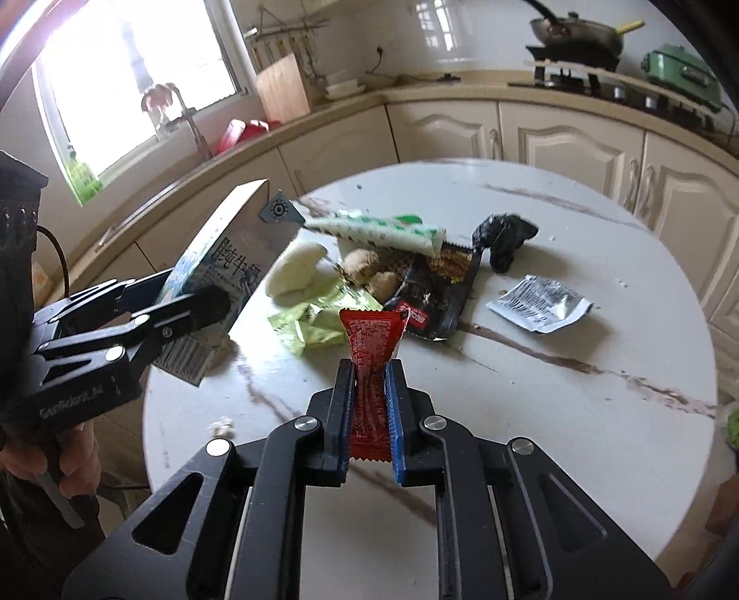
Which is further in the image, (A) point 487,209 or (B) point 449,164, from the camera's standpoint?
(B) point 449,164

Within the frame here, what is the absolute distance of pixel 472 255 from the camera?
19.7 centimetres

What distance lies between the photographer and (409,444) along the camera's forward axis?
0.232ft

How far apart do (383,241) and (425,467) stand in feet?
0.54

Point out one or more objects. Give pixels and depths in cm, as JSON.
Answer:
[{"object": "red wrapper", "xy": [372, 364], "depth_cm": 12.0}]

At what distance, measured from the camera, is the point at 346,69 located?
3.499 ft

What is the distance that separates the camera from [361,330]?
131 mm

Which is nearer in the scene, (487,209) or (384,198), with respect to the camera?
(487,209)

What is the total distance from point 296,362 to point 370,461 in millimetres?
84

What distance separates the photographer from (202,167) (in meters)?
0.56

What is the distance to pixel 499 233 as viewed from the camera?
0.18 m

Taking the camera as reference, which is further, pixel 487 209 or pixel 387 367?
pixel 487 209

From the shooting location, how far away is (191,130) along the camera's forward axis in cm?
71.0

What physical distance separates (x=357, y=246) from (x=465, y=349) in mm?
117

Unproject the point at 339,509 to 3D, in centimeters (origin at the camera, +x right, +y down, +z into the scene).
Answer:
(-1.3, 9.8, 10.6)

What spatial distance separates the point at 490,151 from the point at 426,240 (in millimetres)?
629

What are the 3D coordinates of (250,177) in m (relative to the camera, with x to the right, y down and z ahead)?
(-0.277, -0.286, 0.597)

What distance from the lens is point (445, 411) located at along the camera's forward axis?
0.13 meters
